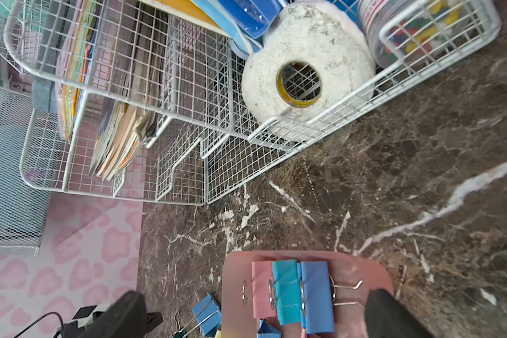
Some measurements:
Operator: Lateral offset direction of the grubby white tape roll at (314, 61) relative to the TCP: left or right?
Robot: right
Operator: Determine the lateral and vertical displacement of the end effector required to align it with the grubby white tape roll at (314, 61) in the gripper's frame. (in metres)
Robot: 0.049 metres to the right / 0.053 metres up
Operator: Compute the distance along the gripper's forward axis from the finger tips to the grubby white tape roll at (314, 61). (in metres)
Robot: 0.162 metres
